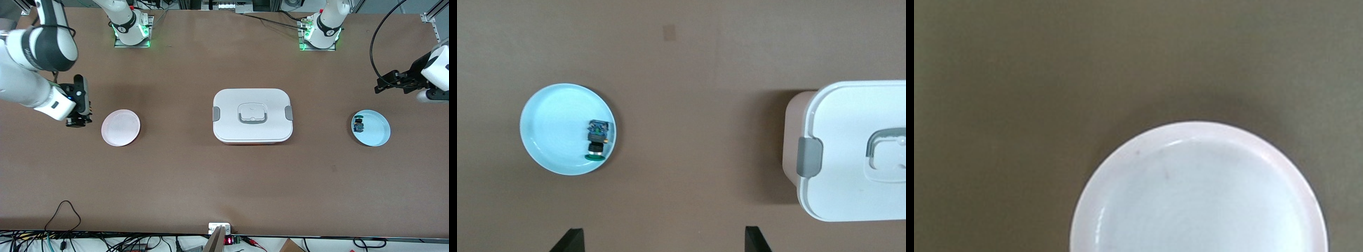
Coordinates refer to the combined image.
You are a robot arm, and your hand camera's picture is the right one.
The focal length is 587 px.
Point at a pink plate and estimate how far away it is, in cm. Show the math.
Pixel: (1199, 248)
Endpoints: (1070, 250), (1327, 250)
Span in the image = 1327 − 1070 = 257 px
Physical span ≈ 18.6 cm
Depth = focal length × physical span ÷ span in the image = 587 × 18.6 ÷ 257 = 42.5 cm
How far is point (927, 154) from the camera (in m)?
0.459
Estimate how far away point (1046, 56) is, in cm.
44.0
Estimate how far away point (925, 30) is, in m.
0.451
